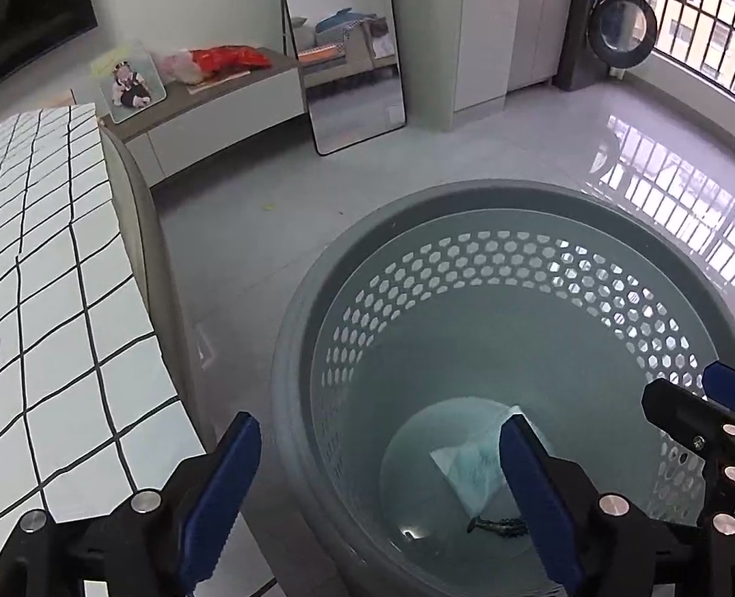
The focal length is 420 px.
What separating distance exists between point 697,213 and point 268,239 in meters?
1.670

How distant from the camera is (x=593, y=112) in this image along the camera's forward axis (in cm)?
176.1

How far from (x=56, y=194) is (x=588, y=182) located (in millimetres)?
1609

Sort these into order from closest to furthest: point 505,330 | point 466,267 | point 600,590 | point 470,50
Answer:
point 600,590 → point 466,267 → point 505,330 → point 470,50

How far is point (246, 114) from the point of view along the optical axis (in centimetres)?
122.8

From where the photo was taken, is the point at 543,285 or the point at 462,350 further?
the point at 462,350

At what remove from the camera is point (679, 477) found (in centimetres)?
18.4

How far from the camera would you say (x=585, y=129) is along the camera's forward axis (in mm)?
1641

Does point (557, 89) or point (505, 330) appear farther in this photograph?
point (557, 89)

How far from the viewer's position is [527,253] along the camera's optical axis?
287 millimetres

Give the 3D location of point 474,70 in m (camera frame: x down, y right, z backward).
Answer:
(-0.893, 0.408, -1.423)

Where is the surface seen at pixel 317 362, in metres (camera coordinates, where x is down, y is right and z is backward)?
(0.032, -0.025, -0.204)

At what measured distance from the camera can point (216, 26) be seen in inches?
45.21

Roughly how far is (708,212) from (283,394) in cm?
191.4

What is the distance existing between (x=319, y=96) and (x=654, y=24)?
6.266 feet

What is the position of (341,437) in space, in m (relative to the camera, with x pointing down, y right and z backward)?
(0.084, -0.016, -0.242)

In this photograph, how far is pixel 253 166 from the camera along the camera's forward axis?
1.478 m

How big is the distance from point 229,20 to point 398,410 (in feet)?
4.631

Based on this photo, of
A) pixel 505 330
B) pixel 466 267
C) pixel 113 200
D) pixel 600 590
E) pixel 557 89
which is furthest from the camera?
pixel 557 89

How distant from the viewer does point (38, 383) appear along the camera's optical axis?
149 millimetres

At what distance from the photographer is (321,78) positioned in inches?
52.94

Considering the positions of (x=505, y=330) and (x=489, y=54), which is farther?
(x=489, y=54)

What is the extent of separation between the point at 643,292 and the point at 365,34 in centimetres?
146.5
